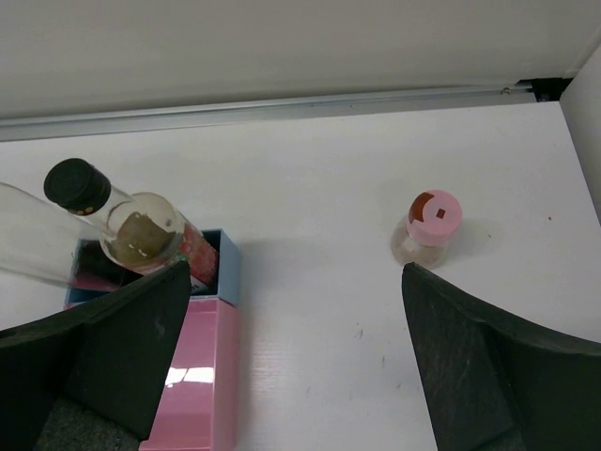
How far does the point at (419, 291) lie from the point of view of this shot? 12.4 cm.
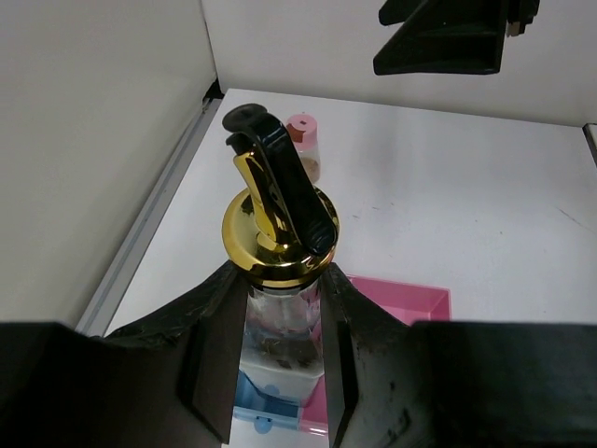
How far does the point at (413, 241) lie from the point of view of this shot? 54.5 cm.
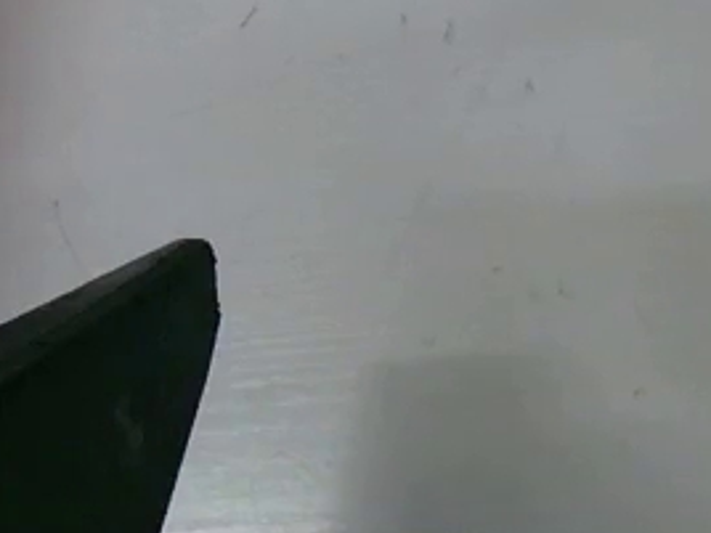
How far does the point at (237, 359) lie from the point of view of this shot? 21.3 cm.
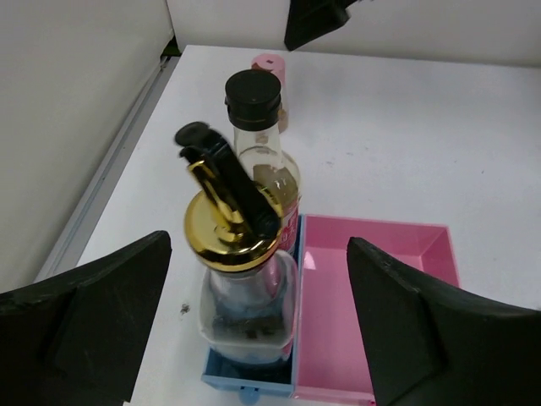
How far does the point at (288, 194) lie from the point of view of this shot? 24.4 cm.
